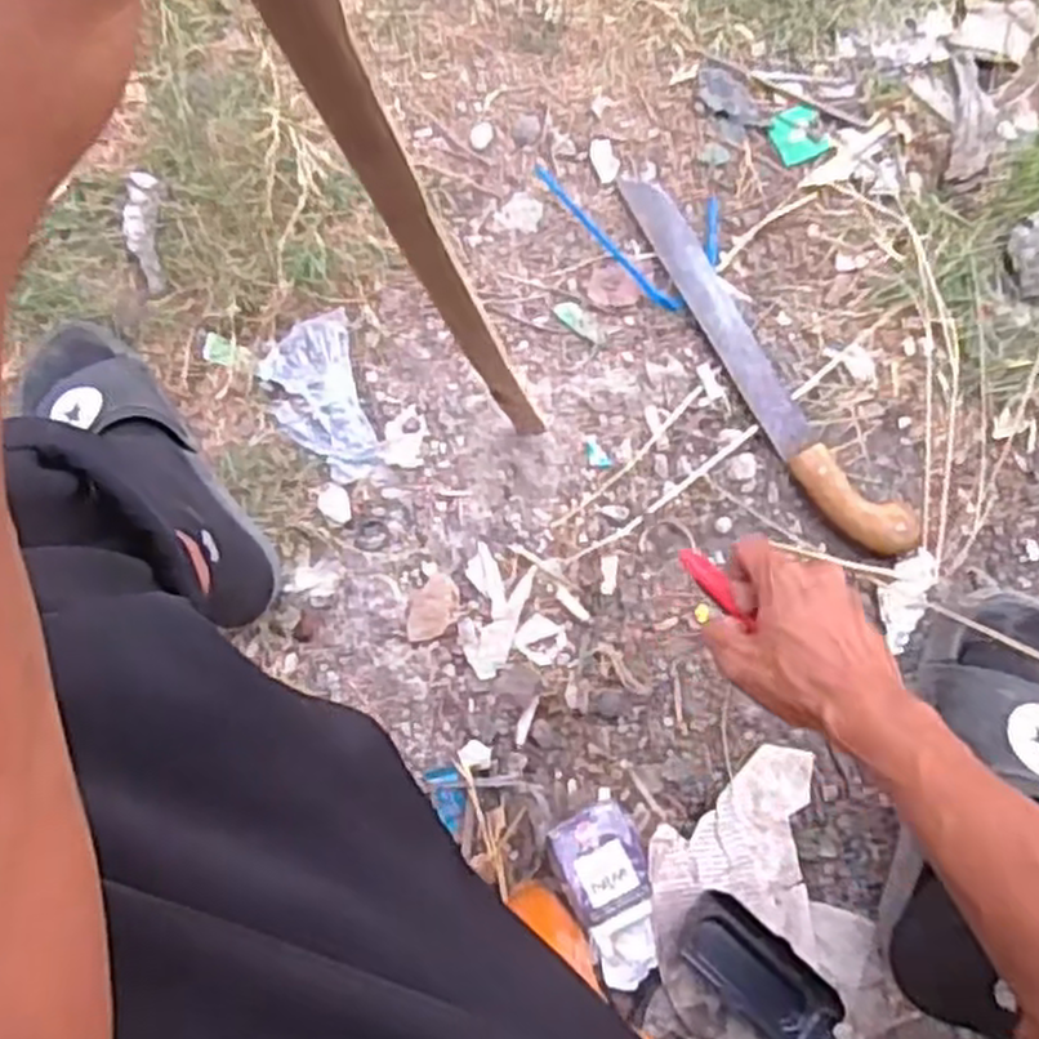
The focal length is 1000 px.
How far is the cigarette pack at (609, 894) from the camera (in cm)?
65.9
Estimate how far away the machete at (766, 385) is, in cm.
69.1
